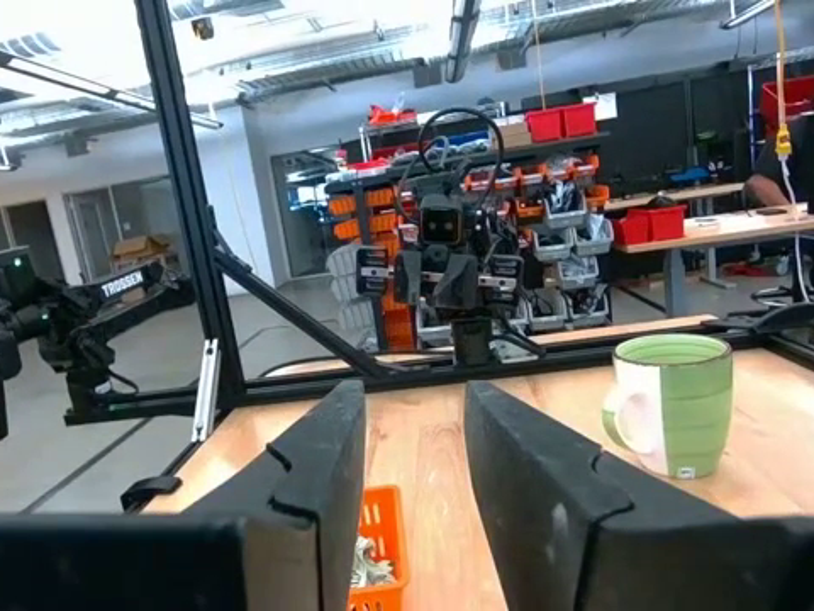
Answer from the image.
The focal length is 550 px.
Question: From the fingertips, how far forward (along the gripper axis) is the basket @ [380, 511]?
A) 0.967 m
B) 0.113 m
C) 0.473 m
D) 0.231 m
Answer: D

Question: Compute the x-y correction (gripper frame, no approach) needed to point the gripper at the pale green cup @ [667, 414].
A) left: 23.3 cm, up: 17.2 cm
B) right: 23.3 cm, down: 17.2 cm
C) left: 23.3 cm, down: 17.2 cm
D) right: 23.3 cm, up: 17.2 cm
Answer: B

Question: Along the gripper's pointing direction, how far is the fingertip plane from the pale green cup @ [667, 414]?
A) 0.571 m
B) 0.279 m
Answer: B

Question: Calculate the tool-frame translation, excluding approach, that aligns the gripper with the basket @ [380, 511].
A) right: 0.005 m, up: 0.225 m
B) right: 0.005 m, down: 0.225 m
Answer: B

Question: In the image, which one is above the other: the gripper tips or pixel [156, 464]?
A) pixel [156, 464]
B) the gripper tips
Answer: B

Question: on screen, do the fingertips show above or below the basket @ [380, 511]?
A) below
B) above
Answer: B

